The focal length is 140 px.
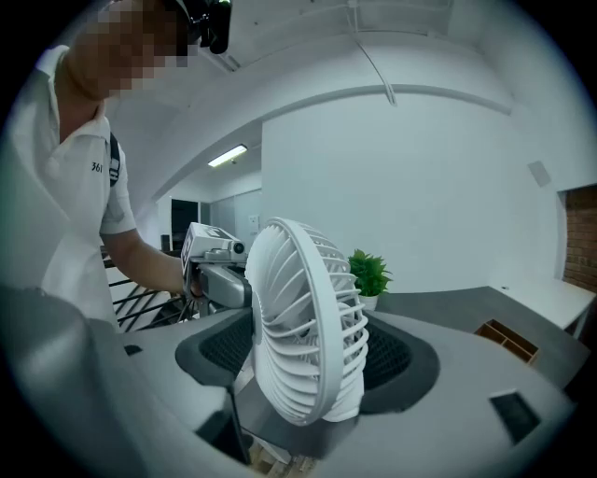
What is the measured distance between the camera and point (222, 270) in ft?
0.453

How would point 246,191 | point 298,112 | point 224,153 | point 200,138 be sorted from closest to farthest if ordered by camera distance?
1. point 298,112
2. point 200,138
3. point 224,153
4. point 246,191

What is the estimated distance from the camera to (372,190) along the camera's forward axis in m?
0.763

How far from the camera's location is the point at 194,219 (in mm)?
3664

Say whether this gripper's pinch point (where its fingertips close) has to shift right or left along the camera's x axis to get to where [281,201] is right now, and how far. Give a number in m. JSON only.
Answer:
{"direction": "left", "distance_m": 0.138}

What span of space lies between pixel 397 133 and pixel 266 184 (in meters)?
0.983

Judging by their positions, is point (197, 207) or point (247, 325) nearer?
point (247, 325)

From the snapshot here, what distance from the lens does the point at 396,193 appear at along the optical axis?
0.711m

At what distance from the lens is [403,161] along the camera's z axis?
26.47 inches

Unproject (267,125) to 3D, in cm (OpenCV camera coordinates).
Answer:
(-29.1, -98.9, 99.1)

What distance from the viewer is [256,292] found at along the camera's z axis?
102 millimetres

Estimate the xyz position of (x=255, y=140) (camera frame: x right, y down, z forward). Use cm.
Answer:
(-92.4, -201.4, 239.9)

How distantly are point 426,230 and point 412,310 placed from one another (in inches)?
18.14

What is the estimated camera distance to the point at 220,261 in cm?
17.1

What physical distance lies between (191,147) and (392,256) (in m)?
2.451

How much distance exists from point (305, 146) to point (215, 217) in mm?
4281

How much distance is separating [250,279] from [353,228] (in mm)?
805

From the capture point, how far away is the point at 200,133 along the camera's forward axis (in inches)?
50.65

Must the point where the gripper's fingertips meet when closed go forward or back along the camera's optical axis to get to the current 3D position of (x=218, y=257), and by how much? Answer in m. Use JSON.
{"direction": "forward", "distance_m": 0.071}

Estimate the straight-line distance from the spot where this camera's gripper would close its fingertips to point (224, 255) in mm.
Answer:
133

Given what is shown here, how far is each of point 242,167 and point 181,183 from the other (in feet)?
5.937

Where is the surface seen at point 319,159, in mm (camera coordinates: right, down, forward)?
(121, -548, 861)

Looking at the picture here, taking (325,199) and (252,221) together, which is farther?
(252,221)

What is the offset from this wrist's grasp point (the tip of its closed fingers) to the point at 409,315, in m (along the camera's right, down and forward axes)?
(0.497, 0.284, 0.399)

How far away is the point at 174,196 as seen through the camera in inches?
117.11

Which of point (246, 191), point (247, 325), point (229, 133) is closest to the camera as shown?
point (247, 325)

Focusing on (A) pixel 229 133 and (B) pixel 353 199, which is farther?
(A) pixel 229 133
